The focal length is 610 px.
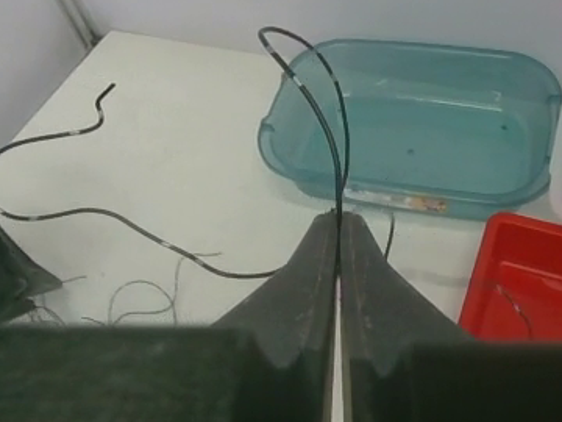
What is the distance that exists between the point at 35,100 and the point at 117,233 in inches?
16.43

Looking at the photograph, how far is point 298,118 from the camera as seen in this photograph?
2.827 ft

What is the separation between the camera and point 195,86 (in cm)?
99.1

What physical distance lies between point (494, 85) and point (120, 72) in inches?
24.39

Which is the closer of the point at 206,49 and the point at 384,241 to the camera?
the point at 384,241

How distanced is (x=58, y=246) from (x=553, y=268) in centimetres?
62.8

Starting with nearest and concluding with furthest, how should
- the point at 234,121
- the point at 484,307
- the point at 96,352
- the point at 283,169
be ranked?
the point at 96,352
the point at 484,307
the point at 283,169
the point at 234,121

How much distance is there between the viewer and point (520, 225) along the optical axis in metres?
0.636

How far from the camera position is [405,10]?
802 millimetres

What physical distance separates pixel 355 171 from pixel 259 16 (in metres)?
0.302

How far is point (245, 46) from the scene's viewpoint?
1004 mm

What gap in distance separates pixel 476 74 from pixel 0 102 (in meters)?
0.778

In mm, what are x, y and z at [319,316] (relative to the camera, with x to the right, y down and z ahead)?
(6, 14, 85)

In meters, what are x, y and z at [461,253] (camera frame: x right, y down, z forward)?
(0.220, 0.050, 0.726)

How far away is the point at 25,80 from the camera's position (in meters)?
1.082

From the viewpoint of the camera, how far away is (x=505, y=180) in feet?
2.526

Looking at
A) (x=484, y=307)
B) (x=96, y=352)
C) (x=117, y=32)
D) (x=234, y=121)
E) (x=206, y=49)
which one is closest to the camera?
(x=96, y=352)

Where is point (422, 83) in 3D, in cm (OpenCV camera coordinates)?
(20.7, -18.7, 85.7)

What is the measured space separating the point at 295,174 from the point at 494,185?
26.0 centimetres

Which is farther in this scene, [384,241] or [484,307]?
[384,241]

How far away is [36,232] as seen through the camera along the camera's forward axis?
2.854ft

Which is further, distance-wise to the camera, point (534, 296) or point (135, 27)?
point (135, 27)

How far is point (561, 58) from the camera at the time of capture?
76.0 cm
